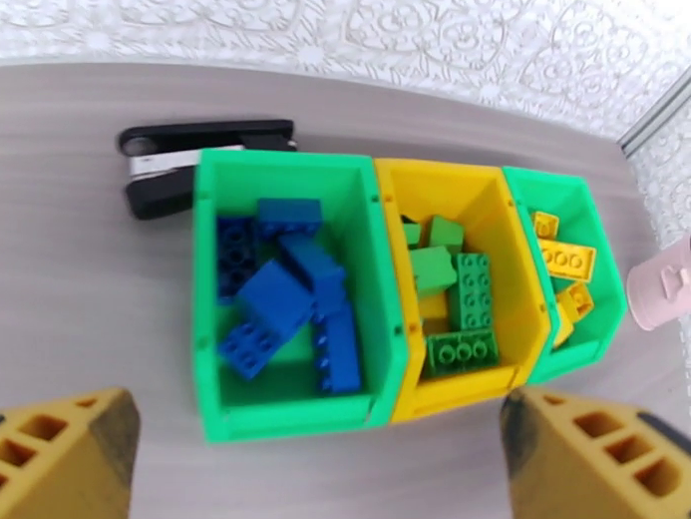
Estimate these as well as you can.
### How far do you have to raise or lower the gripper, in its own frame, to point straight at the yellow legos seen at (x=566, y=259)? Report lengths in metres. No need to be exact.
0.11 down

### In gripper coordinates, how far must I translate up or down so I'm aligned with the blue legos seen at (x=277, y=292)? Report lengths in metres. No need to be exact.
0.07 down

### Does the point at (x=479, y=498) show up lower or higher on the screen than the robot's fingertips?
Lower

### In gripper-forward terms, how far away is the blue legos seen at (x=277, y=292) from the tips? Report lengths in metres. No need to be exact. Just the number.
0.15

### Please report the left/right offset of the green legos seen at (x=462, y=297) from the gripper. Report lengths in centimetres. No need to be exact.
12 right

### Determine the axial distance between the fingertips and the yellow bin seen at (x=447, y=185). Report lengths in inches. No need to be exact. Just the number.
9

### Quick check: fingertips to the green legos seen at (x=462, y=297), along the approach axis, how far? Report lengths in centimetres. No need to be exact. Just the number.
19

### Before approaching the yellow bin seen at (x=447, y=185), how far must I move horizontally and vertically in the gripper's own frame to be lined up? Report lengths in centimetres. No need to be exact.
11 right, 4 down

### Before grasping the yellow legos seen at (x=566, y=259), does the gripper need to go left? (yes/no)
No

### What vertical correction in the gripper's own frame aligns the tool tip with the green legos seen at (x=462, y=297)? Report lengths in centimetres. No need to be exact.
12 down

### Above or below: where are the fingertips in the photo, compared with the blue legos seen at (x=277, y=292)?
Below

